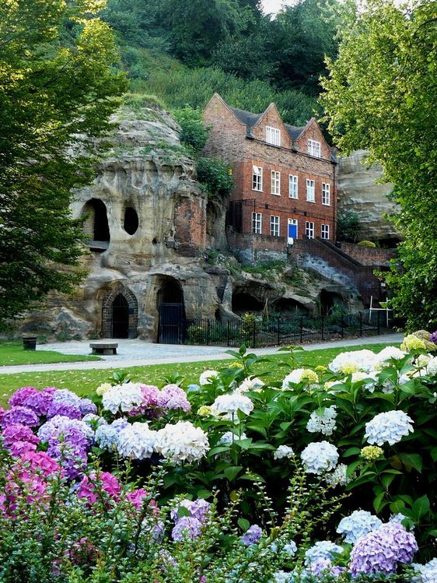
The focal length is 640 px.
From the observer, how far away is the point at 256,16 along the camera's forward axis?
64649 mm

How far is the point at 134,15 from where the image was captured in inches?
2222

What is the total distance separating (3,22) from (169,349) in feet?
57.7

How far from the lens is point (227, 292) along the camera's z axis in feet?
109

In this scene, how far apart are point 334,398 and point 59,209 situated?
7.52 meters

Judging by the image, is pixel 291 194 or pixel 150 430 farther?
pixel 291 194

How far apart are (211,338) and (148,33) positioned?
38210mm

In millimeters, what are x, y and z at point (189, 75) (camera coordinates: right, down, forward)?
(-2440, -18041, 52970)

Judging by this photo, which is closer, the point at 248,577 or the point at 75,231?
the point at 248,577

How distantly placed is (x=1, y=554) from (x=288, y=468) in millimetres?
1752

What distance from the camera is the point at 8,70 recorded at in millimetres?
9663

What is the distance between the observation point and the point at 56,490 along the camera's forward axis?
273 cm

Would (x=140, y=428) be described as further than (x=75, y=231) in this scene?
No

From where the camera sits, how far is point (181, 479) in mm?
3715

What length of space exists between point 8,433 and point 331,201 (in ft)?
143

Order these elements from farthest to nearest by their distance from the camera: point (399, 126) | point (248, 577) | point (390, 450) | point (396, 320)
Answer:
point (396, 320) → point (399, 126) → point (390, 450) → point (248, 577)

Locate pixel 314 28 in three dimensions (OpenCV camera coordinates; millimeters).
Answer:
(9299, -25455, 61407)

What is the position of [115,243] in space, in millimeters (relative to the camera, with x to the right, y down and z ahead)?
(-5089, -2385, 31342)

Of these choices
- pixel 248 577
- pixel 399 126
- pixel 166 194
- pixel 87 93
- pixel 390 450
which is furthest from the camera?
pixel 166 194

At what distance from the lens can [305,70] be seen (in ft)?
205

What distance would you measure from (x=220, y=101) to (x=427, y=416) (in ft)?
129

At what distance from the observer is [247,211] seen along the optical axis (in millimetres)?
39420

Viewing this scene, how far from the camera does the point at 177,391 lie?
15.1 feet
